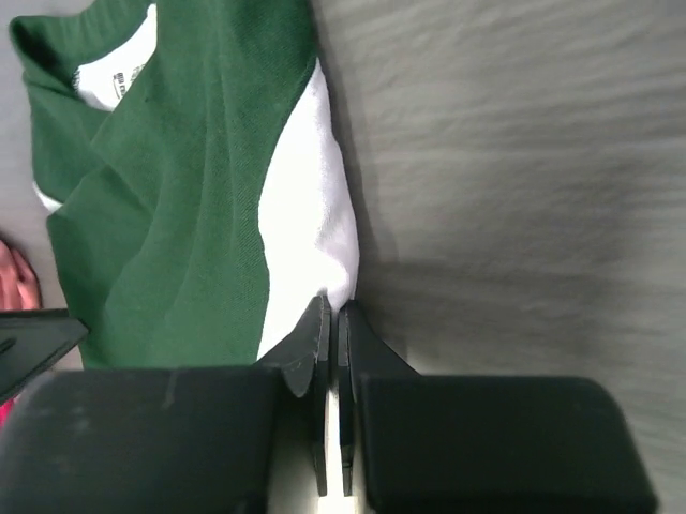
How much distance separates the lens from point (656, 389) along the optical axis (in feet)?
0.321

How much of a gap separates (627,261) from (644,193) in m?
0.016

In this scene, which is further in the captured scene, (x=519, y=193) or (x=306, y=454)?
(x=519, y=193)

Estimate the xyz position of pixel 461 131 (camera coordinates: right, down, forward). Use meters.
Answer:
(0.031, -0.033, 0.111)

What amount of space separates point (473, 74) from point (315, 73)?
49 millimetres

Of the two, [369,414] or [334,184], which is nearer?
[369,414]

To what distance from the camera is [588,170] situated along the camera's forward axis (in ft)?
0.312

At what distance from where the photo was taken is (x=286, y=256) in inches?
5.80

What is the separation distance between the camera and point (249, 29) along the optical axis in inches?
5.24

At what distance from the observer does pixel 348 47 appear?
125mm

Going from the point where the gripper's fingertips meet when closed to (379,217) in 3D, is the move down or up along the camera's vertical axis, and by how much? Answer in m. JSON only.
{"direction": "up", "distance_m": 0.030}

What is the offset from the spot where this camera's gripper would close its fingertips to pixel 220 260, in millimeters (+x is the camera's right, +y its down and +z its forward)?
(-50, -16, 29)

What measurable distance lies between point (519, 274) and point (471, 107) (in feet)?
0.149

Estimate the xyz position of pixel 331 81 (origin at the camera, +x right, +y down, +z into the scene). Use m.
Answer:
(-0.004, -0.055, 0.132)

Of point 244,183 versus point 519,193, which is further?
point 244,183

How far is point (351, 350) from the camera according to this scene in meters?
0.093

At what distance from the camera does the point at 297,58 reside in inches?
5.08

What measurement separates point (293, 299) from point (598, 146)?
10.3 cm

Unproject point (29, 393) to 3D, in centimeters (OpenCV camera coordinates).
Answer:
(-2.6, 1.1, 3.4)

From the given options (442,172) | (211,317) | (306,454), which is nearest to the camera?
(306,454)

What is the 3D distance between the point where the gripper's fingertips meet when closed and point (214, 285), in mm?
65

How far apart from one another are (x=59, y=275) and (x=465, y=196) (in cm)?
28.7

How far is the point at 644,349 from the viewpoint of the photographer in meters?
0.097

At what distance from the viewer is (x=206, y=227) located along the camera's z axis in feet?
0.577

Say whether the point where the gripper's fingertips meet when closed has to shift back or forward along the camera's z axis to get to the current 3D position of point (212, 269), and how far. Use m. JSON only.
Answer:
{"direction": "forward", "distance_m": 0.033}

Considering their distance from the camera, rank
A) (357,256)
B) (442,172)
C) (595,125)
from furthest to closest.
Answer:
(357,256)
(442,172)
(595,125)
